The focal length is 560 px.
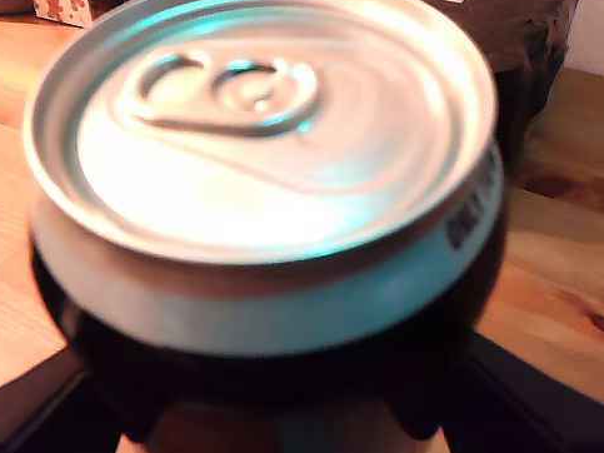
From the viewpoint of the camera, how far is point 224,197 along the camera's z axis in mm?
71

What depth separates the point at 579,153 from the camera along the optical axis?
0.498 metres

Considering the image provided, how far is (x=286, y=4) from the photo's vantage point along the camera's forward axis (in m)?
0.092

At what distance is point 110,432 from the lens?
0.110 meters

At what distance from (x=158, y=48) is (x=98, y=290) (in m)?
0.041

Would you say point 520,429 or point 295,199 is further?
point 520,429

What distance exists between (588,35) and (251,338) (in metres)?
0.629

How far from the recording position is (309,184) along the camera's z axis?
7.3 cm

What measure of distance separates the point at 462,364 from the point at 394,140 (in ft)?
0.173

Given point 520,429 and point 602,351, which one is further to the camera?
point 602,351

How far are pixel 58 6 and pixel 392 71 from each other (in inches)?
27.30

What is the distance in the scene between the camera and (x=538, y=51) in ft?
1.316

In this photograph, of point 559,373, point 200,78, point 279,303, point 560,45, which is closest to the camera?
point 279,303

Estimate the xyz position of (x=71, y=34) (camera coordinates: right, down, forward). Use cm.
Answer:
(-27.4, -22.8, 65.6)

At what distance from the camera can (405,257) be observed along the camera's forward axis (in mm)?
73

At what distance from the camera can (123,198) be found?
7.1 cm

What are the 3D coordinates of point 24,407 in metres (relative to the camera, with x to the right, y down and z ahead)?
(-0.042, 0.027, 0.084)

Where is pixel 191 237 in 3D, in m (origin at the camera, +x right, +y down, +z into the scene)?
(-0.013, 0.001, 0.066)

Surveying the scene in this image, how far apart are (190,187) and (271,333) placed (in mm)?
22

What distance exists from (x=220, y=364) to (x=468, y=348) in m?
0.064

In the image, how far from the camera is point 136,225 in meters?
0.068

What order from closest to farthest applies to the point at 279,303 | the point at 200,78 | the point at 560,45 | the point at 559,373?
1. the point at 279,303
2. the point at 200,78
3. the point at 559,373
4. the point at 560,45

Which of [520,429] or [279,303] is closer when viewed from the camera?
[279,303]
